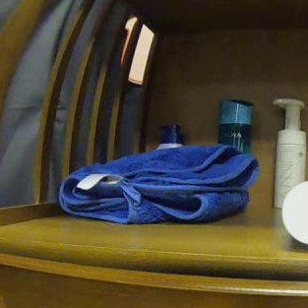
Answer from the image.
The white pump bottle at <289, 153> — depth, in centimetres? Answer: ~51 centimetres
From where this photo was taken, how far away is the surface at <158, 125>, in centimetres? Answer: ~67 centimetres
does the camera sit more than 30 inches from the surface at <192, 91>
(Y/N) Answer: N
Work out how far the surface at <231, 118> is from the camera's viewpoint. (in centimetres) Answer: ~57 centimetres
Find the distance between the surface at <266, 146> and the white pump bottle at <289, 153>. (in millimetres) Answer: ~74 millimetres
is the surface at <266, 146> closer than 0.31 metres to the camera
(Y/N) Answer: N
